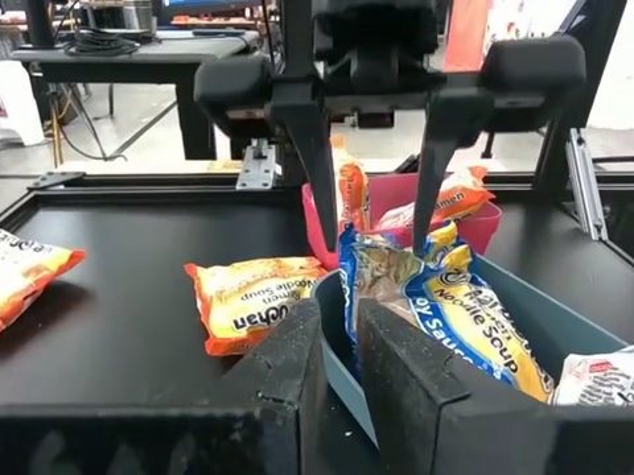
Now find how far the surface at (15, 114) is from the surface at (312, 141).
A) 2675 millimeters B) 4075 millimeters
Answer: B)
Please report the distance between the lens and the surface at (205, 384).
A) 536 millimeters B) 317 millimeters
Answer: B)
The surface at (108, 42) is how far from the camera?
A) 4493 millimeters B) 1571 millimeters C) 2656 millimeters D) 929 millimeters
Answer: D)
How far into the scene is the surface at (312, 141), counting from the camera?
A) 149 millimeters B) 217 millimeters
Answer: B)
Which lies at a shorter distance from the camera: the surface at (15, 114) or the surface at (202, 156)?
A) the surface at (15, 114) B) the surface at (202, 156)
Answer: B)
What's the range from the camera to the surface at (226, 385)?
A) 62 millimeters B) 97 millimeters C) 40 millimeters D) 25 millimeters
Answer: A)
